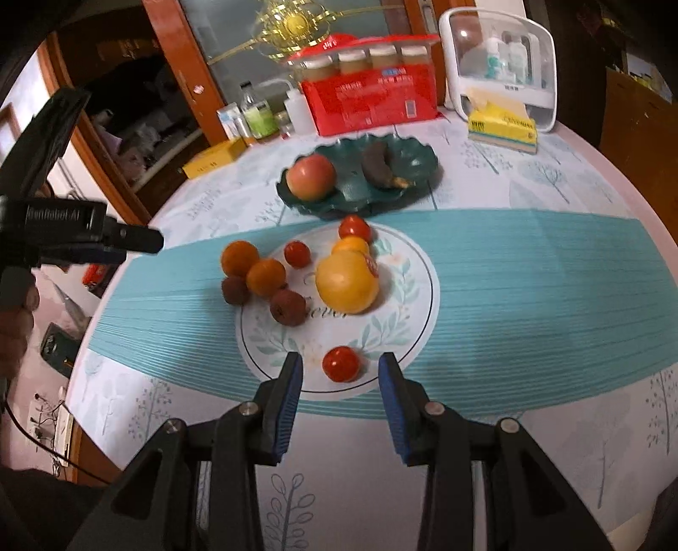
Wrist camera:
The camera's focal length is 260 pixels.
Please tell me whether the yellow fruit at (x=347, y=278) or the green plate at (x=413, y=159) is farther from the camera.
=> the green plate
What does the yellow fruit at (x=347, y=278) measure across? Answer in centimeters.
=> 5.0 cm
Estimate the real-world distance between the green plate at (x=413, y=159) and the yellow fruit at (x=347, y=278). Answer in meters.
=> 0.263 m
